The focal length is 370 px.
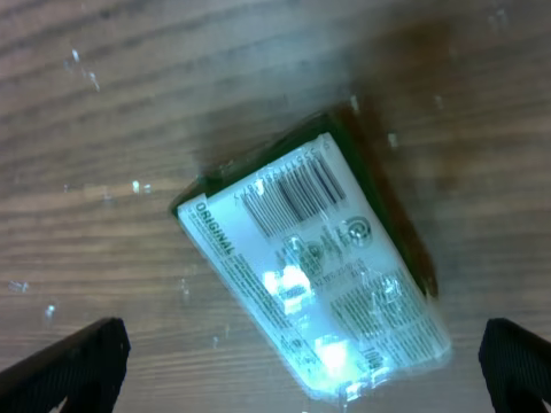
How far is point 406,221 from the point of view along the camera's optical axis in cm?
12.7

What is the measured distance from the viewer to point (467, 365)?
0.500 feet

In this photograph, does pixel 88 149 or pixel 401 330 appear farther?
pixel 88 149

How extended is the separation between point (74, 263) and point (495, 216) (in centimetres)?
16.7

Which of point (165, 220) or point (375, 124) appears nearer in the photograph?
point (375, 124)

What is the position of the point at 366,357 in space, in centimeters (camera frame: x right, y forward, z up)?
(3.0, 12.1, -5.0)

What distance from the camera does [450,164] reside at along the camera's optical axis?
0.115m

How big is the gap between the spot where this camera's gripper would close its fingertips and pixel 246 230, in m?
0.033

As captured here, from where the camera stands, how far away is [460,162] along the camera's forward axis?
0.373 ft

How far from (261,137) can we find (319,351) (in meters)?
0.073

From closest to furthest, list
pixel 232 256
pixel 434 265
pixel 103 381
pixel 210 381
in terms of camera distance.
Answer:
pixel 103 381
pixel 232 256
pixel 434 265
pixel 210 381

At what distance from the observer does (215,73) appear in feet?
0.378

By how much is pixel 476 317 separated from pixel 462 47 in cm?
10.0

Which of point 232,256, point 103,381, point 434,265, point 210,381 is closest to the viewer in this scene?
point 103,381

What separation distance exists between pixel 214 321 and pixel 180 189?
0.210 ft

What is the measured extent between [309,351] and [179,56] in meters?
0.103

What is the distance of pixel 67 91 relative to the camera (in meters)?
0.127

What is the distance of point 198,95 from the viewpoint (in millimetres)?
119

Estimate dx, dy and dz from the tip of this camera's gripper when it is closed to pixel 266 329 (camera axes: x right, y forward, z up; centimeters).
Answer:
(-0.8, 2.8, -0.6)

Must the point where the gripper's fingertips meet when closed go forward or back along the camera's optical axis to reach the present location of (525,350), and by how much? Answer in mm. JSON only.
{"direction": "back", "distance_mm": 22}

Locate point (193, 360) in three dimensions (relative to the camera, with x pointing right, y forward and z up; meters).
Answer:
(-0.039, 0.181, -0.074)

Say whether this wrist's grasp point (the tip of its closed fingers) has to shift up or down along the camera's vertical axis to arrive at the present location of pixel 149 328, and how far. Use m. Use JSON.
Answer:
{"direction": "down", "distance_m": 0.022}

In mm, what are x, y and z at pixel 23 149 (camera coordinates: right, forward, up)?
(-92, 141, 21)

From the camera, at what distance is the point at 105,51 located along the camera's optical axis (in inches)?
4.66

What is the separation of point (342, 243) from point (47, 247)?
12.9 cm

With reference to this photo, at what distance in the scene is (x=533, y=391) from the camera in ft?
0.234
